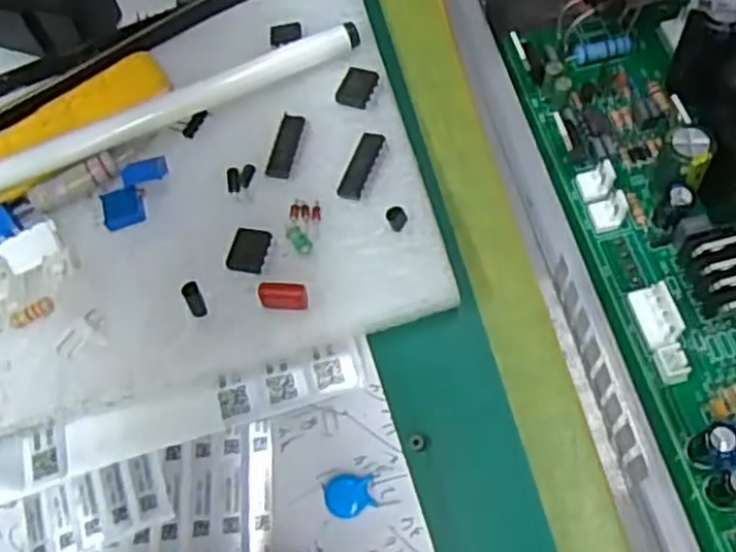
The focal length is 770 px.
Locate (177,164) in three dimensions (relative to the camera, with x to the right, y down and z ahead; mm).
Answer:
(-52, -30, 212)

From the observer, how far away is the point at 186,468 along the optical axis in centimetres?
18.2

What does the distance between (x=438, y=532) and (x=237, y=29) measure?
0.155 m

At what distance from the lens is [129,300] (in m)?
0.191

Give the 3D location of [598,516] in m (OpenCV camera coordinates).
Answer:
(0.049, 0.051, 0.161)

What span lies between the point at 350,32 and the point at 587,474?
132 millimetres

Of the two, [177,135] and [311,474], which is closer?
[311,474]

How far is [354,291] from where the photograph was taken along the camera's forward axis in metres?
0.183

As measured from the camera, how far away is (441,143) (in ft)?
0.690

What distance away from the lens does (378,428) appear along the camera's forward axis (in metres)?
0.182

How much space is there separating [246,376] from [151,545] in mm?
44

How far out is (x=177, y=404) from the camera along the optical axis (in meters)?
0.188

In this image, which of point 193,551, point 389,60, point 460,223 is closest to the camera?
point 193,551

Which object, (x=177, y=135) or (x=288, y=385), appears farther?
(x=177, y=135)

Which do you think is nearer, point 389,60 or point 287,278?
point 287,278

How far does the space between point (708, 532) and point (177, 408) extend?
0.419 ft

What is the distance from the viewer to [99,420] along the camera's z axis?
0.618 feet

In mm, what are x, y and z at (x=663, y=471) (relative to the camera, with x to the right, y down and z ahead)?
(68, 45, 176)

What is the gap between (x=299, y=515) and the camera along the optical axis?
177mm

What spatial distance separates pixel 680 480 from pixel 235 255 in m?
0.119

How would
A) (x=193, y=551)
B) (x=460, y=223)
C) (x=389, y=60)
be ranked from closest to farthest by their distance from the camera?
(x=193, y=551) → (x=460, y=223) → (x=389, y=60)

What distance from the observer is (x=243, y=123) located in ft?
0.699

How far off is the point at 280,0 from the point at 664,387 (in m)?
0.155
